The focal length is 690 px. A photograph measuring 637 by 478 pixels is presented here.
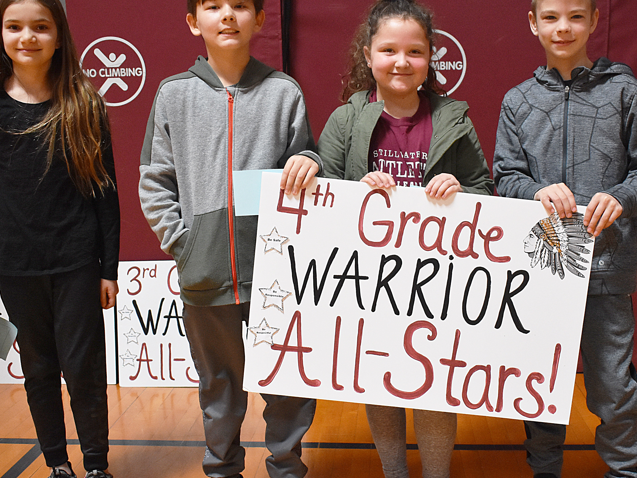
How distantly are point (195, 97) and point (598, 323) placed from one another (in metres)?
1.19

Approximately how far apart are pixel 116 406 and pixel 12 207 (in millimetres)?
1207

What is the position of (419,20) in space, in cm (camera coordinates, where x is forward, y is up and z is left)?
(173, 54, -25)

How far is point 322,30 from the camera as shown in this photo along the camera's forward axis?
2976 millimetres

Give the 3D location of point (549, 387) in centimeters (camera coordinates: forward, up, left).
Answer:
(169, -36, -57)

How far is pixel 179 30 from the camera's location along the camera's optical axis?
3003 mm

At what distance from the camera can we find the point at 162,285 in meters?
3.10

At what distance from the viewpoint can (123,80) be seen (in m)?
3.06

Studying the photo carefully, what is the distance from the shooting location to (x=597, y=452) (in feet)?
6.86

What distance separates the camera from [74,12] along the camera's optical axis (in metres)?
3.02

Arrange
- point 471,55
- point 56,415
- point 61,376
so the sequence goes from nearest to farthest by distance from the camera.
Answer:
point 56,415 < point 61,376 < point 471,55

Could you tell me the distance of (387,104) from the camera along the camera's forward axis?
5.97 ft

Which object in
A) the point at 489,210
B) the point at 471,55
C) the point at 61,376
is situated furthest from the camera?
the point at 471,55

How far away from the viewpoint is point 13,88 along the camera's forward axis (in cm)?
195

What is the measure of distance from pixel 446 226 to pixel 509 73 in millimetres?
1493

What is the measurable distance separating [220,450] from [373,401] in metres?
0.51

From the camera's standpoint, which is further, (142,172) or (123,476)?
(123,476)

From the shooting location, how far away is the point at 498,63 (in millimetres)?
2945

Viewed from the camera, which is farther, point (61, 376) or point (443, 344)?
point (61, 376)

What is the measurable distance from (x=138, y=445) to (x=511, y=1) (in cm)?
228

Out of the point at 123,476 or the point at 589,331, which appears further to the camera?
the point at 123,476

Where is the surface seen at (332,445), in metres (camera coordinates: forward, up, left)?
(2.44, -0.73, -0.05)

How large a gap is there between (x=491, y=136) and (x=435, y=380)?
1.60 metres
